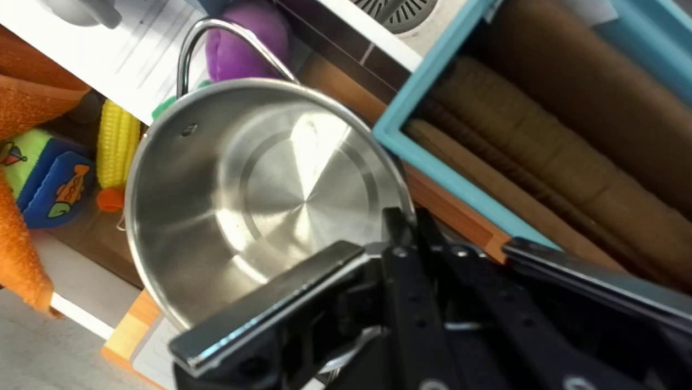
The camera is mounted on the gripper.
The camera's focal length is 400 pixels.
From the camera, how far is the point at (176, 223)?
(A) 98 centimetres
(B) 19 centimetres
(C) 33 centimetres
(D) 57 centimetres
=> (B)
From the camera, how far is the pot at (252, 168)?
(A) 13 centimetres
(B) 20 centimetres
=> (B)
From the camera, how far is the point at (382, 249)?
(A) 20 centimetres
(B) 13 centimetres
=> (B)
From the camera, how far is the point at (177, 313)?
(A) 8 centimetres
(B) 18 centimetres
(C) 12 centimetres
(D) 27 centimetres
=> (B)
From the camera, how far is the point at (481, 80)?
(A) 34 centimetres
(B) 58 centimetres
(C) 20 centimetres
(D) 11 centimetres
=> (C)
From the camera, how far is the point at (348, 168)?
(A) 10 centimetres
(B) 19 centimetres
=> (B)
